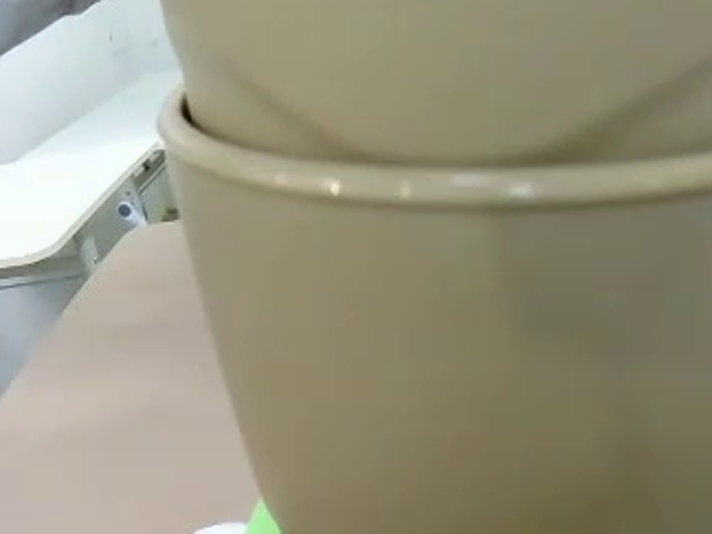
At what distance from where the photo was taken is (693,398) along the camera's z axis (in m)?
0.068

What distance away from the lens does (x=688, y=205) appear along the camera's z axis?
0.189 feet

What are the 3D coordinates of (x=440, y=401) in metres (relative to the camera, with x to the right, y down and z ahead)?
(0.007, 0.012, 0.070)

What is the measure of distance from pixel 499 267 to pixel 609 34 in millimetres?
20

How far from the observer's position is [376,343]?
6.9cm

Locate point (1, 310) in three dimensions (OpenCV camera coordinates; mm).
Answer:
(-1047, 142, 2198)

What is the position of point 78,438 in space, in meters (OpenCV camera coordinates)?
(-0.233, 0.144, 0.632)

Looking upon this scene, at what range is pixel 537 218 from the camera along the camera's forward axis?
0.193ft

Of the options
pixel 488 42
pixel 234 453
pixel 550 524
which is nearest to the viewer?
pixel 488 42

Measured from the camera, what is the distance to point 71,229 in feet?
3.803

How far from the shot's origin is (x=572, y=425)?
69 millimetres

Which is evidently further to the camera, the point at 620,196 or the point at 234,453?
the point at 234,453

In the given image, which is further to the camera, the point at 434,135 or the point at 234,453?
the point at 234,453

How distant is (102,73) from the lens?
3.122m

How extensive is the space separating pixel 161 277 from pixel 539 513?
2.855ft

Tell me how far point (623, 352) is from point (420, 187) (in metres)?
0.022

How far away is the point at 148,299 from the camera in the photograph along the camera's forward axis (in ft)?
2.823

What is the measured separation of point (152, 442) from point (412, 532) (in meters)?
0.567

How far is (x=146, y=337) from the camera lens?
2.553 ft

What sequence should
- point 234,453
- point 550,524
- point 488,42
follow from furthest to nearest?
point 234,453
point 550,524
point 488,42

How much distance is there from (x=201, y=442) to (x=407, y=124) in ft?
1.883

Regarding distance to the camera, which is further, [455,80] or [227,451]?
[227,451]
